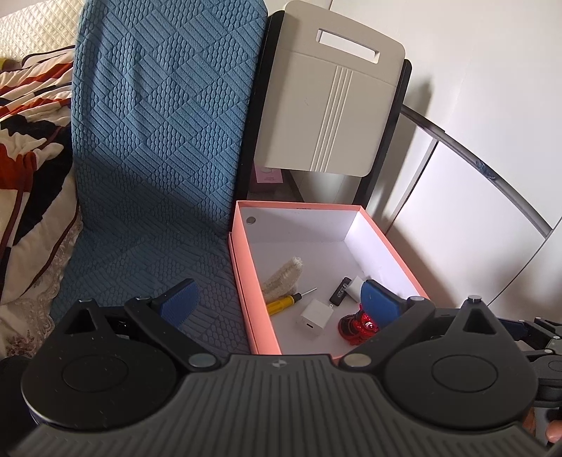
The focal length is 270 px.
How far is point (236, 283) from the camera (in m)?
0.476
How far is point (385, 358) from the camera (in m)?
0.060
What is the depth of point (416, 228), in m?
0.612
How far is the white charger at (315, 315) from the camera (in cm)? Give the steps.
True size ≈ 5.6 cm
Opposite edges: (308, 329), (322, 302)
Apparent size = sqrt((322 - 308)^2 + (329 - 302)^2) = 30 px
Depth = focal length * true size / apparent size = 270 * 5.6 / 30 = 50.4 cm
